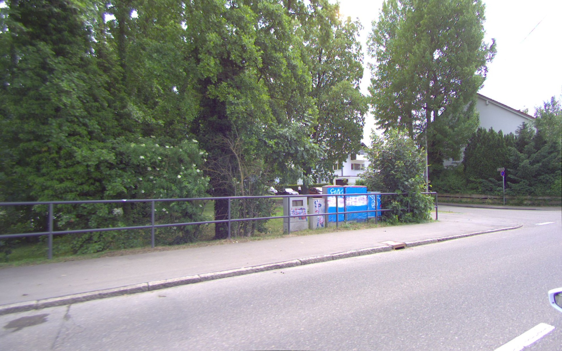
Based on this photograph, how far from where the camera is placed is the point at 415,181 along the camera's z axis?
1169 centimetres

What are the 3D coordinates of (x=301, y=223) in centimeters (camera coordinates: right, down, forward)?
(60, 149, 966)

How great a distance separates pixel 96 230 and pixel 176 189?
7.43 feet

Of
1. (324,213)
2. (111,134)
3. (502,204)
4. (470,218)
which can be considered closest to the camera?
(111,134)

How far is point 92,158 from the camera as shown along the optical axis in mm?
6561

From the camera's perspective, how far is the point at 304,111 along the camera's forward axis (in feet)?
31.4

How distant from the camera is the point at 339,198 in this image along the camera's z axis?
10490 mm

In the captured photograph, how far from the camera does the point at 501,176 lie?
80.5 ft

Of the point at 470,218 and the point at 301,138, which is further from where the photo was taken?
the point at 470,218

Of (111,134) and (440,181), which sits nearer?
(111,134)

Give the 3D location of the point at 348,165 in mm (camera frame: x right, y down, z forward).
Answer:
(12322, -2095, 54295)

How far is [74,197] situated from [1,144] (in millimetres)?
7487

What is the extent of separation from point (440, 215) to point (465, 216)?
100 centimetres

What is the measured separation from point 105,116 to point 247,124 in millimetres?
3792

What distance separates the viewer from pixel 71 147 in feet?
21.4

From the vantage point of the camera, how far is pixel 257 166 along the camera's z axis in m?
9.40

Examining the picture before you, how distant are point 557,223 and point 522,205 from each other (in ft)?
38.9

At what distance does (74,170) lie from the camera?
676 centimetres

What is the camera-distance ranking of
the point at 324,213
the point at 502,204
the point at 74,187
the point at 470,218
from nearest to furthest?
the point at 74,187 < the point at 324,213 < the point at 470,218 < the point at 502,204

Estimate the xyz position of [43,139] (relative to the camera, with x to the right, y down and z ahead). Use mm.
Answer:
(-5458, -844, 6559)

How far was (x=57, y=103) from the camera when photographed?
677cm

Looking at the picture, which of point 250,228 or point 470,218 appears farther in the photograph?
point 470,218

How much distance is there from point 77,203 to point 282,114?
634cm
